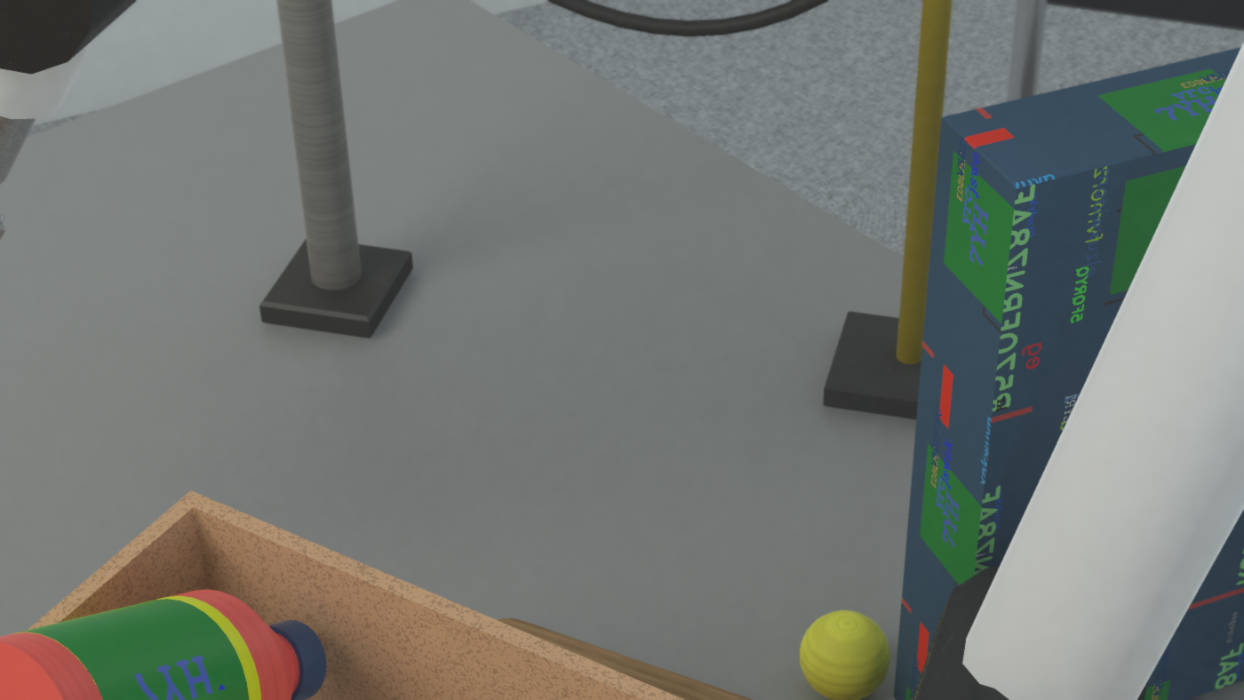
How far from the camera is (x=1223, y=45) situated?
130.39 inches

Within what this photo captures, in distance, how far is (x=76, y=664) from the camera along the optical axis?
2.182ft

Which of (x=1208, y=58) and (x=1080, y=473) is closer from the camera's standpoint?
(x=1080, y=473)

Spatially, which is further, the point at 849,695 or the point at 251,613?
the point at 849,695

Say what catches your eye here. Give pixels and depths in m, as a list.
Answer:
- ball (844, 656): 0.926 m

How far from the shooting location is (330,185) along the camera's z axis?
3.770 feet

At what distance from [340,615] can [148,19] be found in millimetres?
2527

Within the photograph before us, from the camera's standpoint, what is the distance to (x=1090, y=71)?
3.254 meters

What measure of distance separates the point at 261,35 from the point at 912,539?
8.318ft

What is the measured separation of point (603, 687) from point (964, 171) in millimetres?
223

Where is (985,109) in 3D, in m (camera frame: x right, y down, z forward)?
(0.132, -0.087, 0.775)

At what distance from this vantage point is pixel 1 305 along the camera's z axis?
47.60 inches

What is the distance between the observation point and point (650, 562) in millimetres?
1026

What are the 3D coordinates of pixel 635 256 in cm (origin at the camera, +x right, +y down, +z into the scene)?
(0.8, -5.4, 123.8)

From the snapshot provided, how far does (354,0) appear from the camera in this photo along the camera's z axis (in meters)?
3.309

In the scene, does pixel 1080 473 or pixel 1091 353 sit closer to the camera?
pixel 1080 473

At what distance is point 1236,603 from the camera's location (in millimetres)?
918

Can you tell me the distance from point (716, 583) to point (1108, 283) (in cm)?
30.3
